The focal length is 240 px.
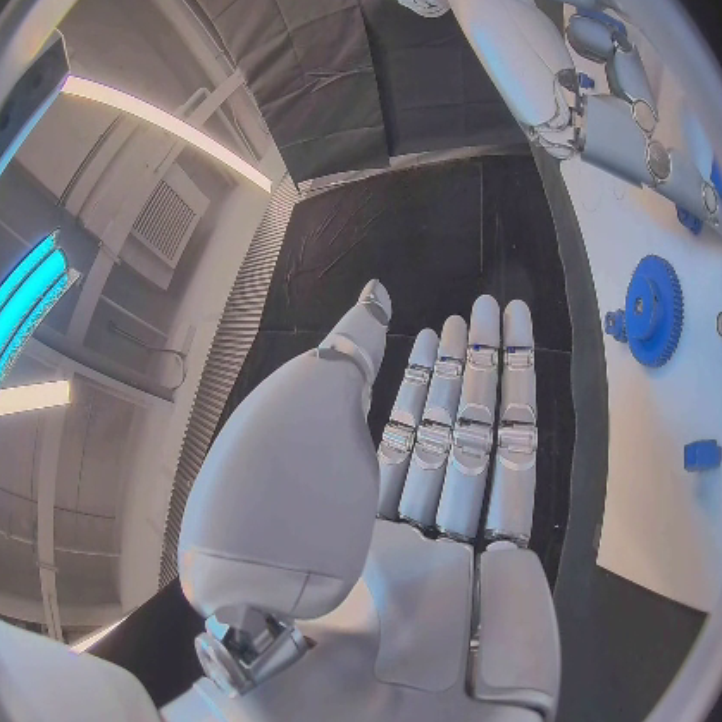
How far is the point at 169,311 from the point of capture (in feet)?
5.597

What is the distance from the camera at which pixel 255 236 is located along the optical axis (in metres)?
1.582

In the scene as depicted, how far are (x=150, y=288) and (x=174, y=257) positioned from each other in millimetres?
325

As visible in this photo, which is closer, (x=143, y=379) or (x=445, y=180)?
(x=445, y=180)

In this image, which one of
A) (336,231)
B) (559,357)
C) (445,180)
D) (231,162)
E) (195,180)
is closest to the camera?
(559,357)

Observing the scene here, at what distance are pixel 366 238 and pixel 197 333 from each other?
1601mm

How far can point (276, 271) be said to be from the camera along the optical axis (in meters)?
1.266

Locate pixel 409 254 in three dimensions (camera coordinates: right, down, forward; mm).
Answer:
(185, -328, 862)

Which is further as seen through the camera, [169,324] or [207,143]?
[169,324]

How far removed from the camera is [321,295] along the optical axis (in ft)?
3.350

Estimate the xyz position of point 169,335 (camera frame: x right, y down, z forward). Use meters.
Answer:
(-1.731, -0.221, 1.710)

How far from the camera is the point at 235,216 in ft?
6.531

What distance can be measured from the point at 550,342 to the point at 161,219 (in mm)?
2651

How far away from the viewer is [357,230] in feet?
3.410

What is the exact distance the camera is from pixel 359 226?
1.042 metres

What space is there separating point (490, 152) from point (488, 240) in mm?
474

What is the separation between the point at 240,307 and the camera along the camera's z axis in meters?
1.400
